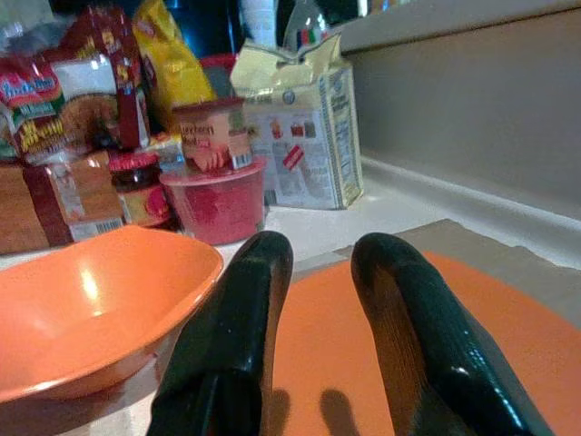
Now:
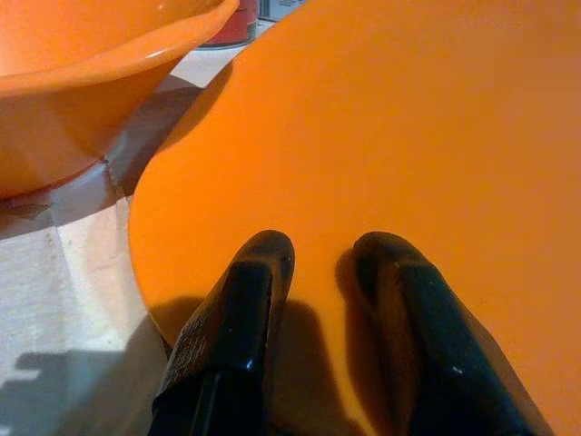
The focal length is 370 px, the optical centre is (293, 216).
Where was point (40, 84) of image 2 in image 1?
[126, 352]
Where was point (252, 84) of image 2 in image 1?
hidden
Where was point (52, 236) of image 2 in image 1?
[125, 413]
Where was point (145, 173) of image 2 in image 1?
hidden
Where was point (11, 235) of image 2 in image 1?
[106, 413]
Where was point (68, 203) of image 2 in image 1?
[134, 390]
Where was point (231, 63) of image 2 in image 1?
hidden
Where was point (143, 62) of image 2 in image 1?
[167, 328]
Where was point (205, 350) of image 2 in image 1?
on the gripper
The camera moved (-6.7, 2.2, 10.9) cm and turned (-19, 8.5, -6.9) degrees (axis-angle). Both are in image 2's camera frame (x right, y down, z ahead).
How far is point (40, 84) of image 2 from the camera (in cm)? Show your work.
In image 1: (126, 352)
Lens distortion: small
Corrected for the turn = (126, 352) rotated by (19, -8.5, 6.9) degrees = (58, 205)
Disparity in y = 205 - 84 = 121 px
Pixels from centre = 205 - 216 = -11 px
Depth = (focal length * move down - pixels from centre * move ahead) / disparity = (370 * 2.2 - (-11) * 10.9) / 121 = (814 - (-119.9)) / 121 = 933.9 / 121 = 7.7 cm
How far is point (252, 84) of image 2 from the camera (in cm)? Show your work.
In image 1: hidden, so can't triangulate
Estimated depth: about 16.2 cm
